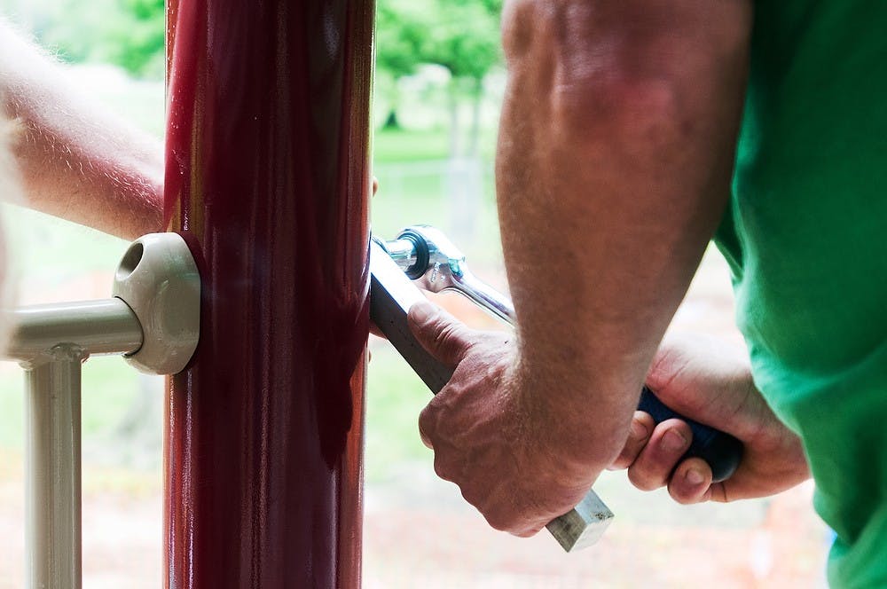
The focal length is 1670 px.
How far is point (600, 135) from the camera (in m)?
0.96
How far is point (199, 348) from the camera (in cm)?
100.1
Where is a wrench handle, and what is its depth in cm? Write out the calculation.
Pixel: (702, 438)
Edge pixels: (640, 395), (736, 467)
Size in pixels = √((736 − 640)² + (467 − 395)²) = 120 px
True size ≈ 8.5 cm
Depth = focal length × true size / size in pixels = 1670 × 8.5 / 120 = 118.3 cm
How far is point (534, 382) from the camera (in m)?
1.05
